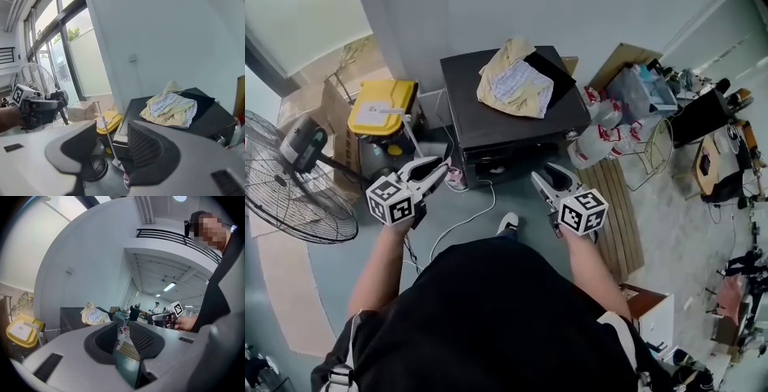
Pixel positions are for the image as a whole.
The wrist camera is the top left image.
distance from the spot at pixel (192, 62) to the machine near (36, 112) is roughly 1251 mm
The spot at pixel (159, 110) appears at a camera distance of 486 mm.
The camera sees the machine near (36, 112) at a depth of 222 mm.
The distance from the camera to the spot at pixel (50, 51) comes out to 1686 mm.
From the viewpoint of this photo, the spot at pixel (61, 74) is 1815 mm away.
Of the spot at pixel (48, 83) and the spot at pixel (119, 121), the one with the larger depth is the spot at pixel (48, 83).
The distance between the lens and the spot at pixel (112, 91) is 1168 mm.
